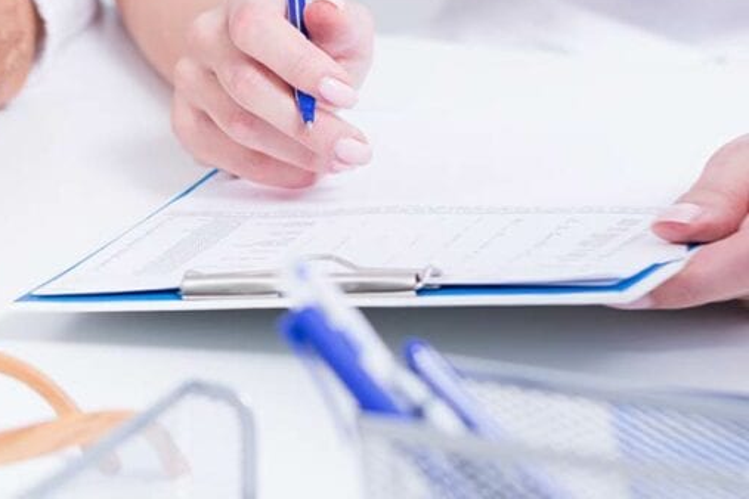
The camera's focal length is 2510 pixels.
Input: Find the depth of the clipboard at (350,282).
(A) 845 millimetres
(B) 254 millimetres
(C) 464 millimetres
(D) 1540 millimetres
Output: A
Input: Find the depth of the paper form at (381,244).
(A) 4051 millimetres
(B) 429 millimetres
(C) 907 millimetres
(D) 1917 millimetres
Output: C
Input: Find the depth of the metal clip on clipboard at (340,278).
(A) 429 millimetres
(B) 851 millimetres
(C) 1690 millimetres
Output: B
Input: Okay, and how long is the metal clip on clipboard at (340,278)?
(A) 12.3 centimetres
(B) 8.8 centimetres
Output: B
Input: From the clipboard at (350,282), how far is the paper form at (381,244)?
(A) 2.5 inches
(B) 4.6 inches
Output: A
